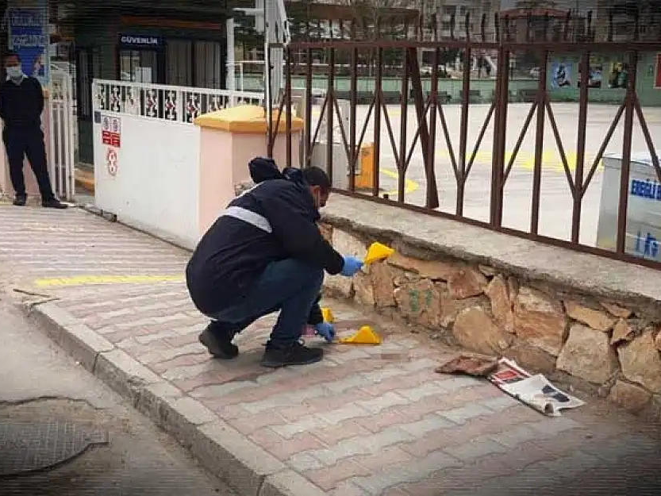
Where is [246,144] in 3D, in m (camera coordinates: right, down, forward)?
(-0.70, -0.85, 7.11)

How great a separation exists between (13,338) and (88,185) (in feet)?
23.8

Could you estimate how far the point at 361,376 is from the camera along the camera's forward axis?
463 centimetres

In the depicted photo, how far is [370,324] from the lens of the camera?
18.1 ft

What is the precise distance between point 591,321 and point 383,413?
111 centimetres

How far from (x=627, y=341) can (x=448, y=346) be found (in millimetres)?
1238

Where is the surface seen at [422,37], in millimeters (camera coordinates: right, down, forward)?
(574, -1311, 5353)

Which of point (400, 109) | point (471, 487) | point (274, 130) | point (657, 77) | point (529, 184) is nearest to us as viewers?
point (471, 487)

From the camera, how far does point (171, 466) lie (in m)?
3.91

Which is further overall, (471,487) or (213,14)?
(213,14)

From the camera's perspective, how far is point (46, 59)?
443 inches

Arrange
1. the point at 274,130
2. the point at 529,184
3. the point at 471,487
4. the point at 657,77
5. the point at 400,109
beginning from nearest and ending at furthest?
the point at 471,487 < the point at 657,77 < the point at 400,109 < the point at 274,130 < the point at 529,184

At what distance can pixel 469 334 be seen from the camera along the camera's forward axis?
4.94 m

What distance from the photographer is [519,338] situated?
4.63 meters

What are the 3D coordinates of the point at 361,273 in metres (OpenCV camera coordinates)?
(0.21, 0.17, 5.78)

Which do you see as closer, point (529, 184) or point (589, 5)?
point (589, 5)

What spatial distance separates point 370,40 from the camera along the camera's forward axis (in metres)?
5.69

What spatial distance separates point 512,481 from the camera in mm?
3525

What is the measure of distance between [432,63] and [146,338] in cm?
245

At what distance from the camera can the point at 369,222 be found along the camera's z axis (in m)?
5.55

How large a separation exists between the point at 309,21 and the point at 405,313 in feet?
8.72

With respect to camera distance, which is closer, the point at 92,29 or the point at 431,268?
the point at 431,268

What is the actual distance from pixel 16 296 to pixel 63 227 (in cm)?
305
